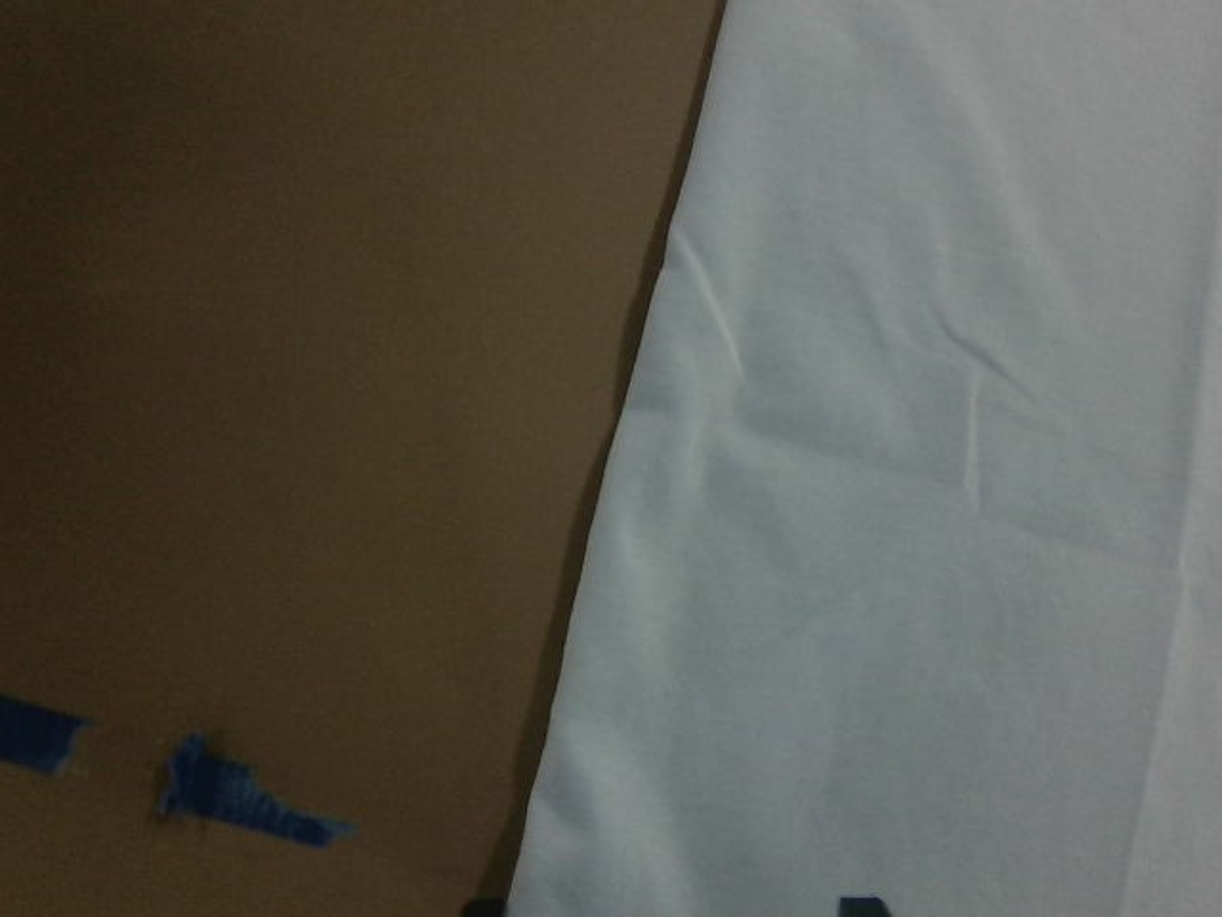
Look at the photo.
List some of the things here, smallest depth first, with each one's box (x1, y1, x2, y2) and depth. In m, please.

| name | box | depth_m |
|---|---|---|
| blue tape piece | [0, 695, 88, 776] | 0.152 |
| blue tape piece | [158, 734, 353, 848] | 0.157 |
| white cloth | [510, 0, 1222, 917] | 0.196 |

